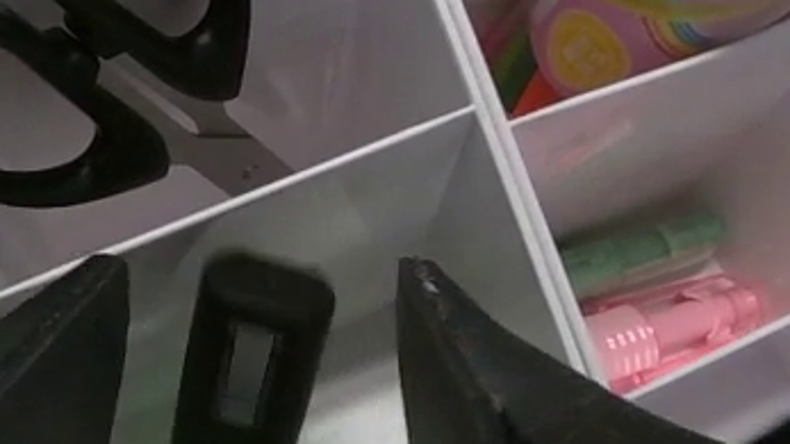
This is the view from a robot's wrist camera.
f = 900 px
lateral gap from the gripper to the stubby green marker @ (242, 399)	0.4 cm left
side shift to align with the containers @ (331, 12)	1.4 cm right
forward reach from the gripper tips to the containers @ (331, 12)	6.7 cm
